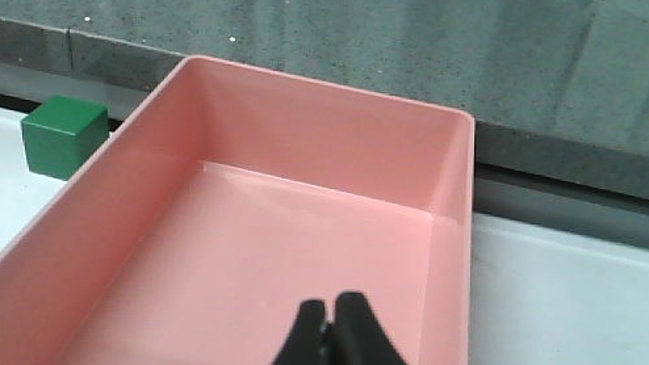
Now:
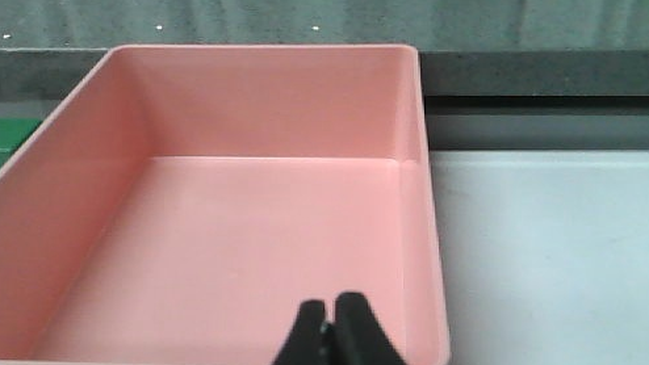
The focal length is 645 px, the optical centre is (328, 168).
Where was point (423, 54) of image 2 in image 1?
[480, 123]
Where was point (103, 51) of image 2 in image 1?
[178, 57]
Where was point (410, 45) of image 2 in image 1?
[468, 111]
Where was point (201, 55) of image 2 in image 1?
[269, 81]
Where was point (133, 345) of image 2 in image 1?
[162, 357]
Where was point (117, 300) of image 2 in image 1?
[152, 306]
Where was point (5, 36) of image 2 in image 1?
[86, 18]
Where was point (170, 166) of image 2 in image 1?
[217, 174]
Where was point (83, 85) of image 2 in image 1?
[157, 94]
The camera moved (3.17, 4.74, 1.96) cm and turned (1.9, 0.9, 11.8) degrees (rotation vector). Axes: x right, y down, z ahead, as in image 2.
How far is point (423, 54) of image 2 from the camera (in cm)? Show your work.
In image 1: (480, 123)
Lens distortion: small
Corrected for the turn = (480, 123) rotated by (-1.9, -0.9, -11.8) degrees = (459, 116)
Shift in y = 116 − 54 = 62 px
Pixels from centre = 116 − 168 = -52 px
Depth = (focal length × move down − pixels from centre × move ahead) / shift = (645 × 4.74 − (-52) × 1.96) / 62 = (3057.3 − (-101.92)) / 62 = 3159.22 / 62 = 51.0 cm
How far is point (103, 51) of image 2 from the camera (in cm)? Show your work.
In image 1: (178, 57)
Lens distortion: small
Corrected for the turn = (178, 57) rotated by (-1.9, -0.9, -11.8) degrees = (151, 112)
Shift in y = 112 − 51 = 61 px
Pixels from centre = 112 − 168 = -56 px
Depth = (focal length × move down − pixels from centre × move ahead) / shift = (645 × 4.74 − (-56) × 1.96) / 61 = (3057.3 − (-109.76)) / 61 = 3167.06 / 61 = 51.9 cm
